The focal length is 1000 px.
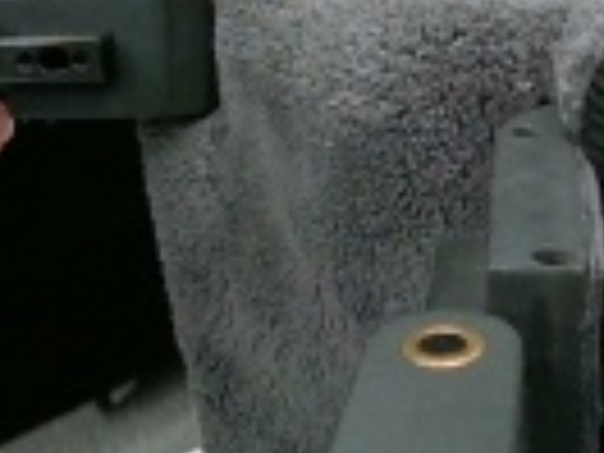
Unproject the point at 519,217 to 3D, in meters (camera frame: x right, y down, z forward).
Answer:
(0.018, -0.001, 0.081)

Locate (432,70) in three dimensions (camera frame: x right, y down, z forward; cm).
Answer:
(1.7, -2.0, 12.8)

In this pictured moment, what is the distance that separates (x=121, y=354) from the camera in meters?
1.540

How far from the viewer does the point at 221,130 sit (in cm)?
19.5

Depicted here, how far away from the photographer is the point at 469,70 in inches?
4.72

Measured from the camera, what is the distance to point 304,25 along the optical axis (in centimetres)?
16.7

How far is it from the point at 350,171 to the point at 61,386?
142.4 centimetres

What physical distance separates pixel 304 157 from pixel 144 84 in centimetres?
4.3

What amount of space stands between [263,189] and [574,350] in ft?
0.366

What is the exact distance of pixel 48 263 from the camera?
1423 millimetres

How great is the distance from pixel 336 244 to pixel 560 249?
3.47 inches

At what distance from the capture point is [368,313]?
0.155 metres

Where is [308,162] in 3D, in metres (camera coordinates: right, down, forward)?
(0.002, -0.011, 0.167)

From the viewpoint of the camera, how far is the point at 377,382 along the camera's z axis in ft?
0.218

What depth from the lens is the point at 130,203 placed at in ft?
4.709

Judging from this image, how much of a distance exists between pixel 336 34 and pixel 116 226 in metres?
1.308

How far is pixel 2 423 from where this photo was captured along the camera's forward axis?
151.0 cm
